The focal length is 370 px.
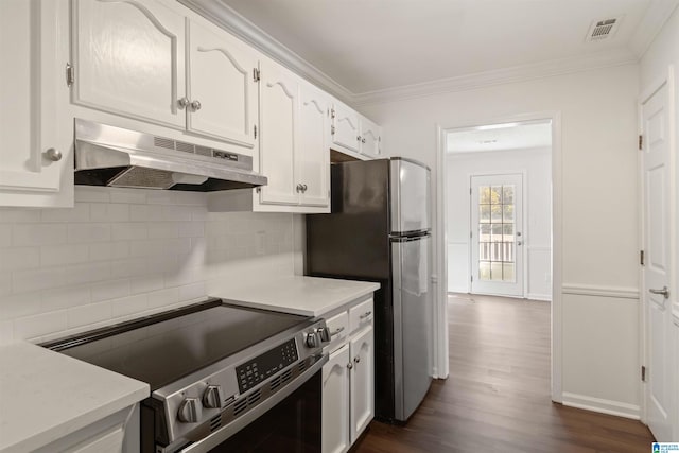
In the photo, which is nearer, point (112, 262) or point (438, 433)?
point (112, 262)

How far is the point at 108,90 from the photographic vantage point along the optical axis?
47.2 inches

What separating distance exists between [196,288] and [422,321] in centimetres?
165

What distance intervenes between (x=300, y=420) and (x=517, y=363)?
2653mm

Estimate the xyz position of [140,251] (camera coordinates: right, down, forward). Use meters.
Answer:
(-0.89, 0.11, 1.65)

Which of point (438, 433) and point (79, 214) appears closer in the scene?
point (79, 214)

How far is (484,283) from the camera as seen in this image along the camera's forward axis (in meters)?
6.37

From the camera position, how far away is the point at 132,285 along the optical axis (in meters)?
1.61

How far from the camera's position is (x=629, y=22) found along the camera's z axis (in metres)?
2.16

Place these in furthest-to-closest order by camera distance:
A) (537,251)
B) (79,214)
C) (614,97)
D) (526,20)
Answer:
1. (537,251)
2. (614,97)
3. (526,20)
4. (79,214)

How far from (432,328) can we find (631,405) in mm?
1410

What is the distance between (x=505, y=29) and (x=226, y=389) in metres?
2.45

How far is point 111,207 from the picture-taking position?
154 cm

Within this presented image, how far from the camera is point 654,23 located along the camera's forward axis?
2.06 m

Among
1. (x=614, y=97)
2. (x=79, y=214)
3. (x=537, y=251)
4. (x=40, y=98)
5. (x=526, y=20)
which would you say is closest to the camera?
(x=40, y=98)

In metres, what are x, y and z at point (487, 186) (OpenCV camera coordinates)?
(2.55, -0.70, 6.33)

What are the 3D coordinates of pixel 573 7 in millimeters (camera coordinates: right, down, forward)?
(1284, -1199, 2014)

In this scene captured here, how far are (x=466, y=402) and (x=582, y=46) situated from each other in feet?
8.60

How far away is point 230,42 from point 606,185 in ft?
8.56

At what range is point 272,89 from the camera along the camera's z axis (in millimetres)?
1932

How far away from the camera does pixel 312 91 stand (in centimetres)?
229

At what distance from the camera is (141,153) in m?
1.24

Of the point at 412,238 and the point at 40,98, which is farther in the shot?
the point at 412,238
